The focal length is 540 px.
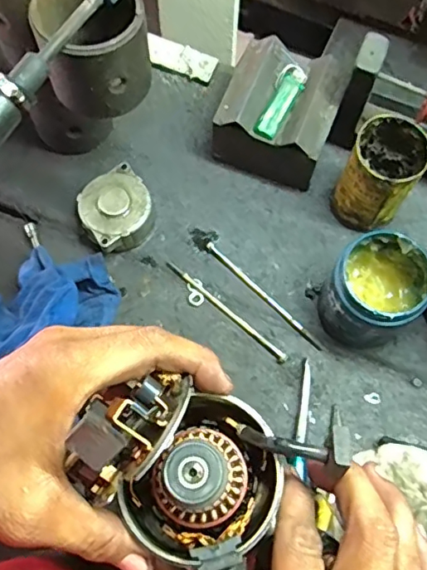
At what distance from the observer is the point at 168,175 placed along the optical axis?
65.0 cm

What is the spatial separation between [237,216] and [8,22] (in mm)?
294

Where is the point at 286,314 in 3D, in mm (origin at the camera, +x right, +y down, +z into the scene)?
(80, 33, 588)

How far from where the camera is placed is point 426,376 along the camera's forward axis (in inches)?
22.40

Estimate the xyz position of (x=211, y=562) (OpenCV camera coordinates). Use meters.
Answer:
(-0.001, 0.126, 0.242)

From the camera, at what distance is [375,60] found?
53.1 cm

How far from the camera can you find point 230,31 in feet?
2.748

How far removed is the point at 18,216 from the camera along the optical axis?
2.109 ft

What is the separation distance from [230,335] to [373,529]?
36.8 centimetres

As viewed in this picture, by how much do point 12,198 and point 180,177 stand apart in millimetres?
197

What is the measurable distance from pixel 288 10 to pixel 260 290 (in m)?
0.756

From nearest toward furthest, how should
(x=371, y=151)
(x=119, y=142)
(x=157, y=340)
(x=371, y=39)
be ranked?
(x=157, y=340), (x=371, y=39), (x=371, y=151), (x=119, y=142)

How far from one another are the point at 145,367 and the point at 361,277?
0.369 m

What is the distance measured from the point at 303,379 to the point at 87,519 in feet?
1.150

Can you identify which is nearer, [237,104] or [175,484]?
[175,484]

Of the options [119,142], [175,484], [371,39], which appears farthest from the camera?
[119,142]

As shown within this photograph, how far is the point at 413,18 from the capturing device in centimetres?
117.7

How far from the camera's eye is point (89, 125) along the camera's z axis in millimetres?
615

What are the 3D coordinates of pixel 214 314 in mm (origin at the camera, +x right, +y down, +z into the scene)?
(1, 32, 591)

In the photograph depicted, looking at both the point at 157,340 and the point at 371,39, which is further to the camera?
the point at 371,39

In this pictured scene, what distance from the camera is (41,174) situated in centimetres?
65.9

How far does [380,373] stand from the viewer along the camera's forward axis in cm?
57.1
